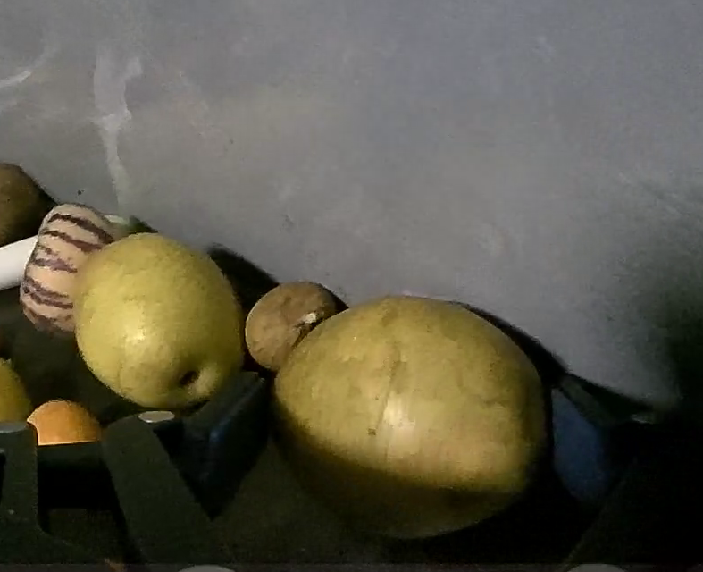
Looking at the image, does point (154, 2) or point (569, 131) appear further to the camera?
point (154, 2)

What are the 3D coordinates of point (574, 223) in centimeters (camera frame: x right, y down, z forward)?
(3.7, -1.0, 10.6)

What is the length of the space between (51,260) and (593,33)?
219 millimetres

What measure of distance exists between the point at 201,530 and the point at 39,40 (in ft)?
0.530

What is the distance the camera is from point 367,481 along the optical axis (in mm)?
120

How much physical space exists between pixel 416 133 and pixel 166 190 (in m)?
0.131

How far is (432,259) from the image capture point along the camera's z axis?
0.147 metres

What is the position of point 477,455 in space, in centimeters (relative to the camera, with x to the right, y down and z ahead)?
(2.3, 3.1, 11.8)

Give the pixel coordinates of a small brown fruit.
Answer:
(288, 323)

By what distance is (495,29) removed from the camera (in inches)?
3.16

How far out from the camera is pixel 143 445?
9.0cm

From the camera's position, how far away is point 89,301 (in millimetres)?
197

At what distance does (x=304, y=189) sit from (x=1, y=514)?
10.5 cm

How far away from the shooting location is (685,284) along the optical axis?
10.1cm

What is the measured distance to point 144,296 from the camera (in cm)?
18.9

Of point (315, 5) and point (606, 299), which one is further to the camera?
point (606, 299)

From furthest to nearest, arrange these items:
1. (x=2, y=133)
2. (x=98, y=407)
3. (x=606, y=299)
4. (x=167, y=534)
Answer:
(x=2, y=133)
(x=98, y=407)
(x=606, y=299)
(x=167, y=534)

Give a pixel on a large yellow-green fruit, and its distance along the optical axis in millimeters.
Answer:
(408, 413), 120 millimeters

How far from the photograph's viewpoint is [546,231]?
11.2 centimetres
